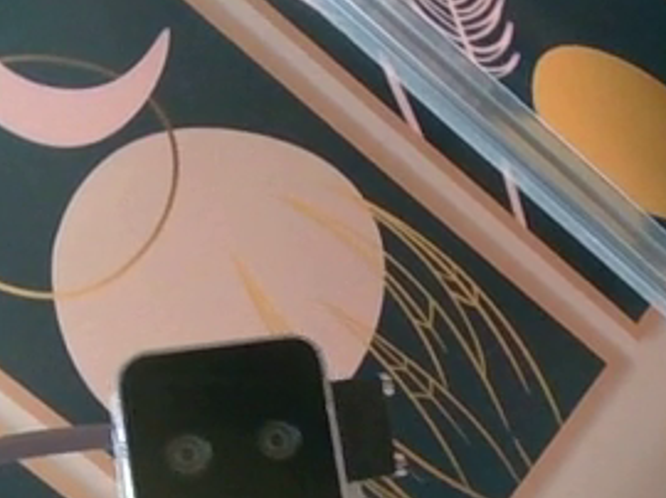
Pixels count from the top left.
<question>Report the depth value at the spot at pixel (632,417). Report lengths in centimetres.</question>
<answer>79.2</answer>
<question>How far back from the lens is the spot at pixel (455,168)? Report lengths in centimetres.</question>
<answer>81.1</answer>
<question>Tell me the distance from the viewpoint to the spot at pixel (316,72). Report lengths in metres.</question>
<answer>0.807</answer>
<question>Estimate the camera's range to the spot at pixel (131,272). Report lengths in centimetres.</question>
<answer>75.2</answer>
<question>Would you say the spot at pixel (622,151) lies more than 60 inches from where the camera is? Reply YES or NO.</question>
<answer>NO</answer>
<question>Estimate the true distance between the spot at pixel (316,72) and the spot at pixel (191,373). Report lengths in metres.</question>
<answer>0.636</answer>
